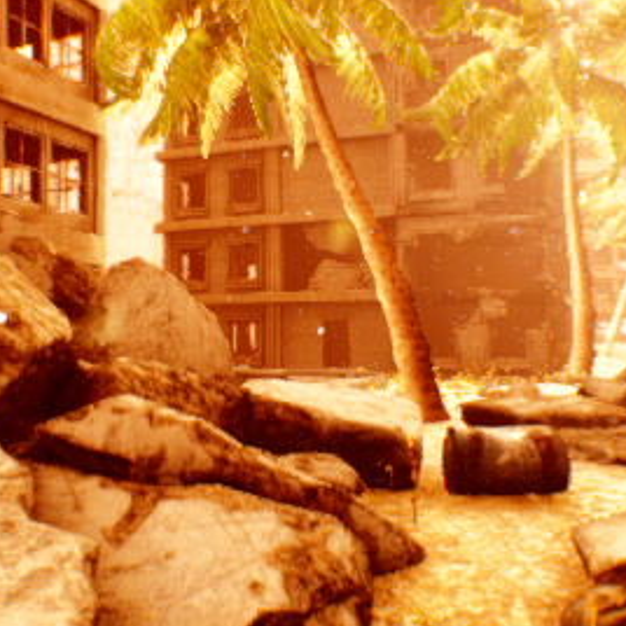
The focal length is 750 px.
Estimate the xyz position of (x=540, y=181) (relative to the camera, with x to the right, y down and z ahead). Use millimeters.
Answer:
(8954, -5390, 30679)

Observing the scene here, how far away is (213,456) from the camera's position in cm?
488

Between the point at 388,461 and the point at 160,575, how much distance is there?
275 centimetres

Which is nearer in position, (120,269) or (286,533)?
(286,533)

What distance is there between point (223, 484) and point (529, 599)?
6.19 feet

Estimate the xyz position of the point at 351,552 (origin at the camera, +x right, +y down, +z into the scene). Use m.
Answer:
(0.19, 1.32, 4.30)

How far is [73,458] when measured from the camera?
477cm

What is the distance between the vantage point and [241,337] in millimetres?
37821

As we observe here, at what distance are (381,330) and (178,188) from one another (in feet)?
34.7

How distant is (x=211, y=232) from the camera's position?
30.8 m

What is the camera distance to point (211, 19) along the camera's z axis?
1418 cm

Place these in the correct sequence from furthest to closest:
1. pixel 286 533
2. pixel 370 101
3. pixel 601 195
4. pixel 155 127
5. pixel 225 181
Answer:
1. pixel 601 195
2. pixel 225 181
3. pixel 370 101
4. pixel 155 127
5. pixel 286 533

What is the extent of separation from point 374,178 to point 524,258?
11.1 metres

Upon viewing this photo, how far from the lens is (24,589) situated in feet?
9.90

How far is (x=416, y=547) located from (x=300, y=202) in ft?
83.0

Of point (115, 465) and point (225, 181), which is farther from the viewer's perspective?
point (225, 181)

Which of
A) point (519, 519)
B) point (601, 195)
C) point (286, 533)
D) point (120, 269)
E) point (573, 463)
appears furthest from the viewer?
point (601, 195)

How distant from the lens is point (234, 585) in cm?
397

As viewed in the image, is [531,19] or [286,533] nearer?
[286,533]

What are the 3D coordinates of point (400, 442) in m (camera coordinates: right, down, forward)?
(0.68, 1.04, 6.27)

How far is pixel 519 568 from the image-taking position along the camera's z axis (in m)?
4.71

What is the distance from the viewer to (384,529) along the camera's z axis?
192 inches

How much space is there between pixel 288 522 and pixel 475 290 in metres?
24.0
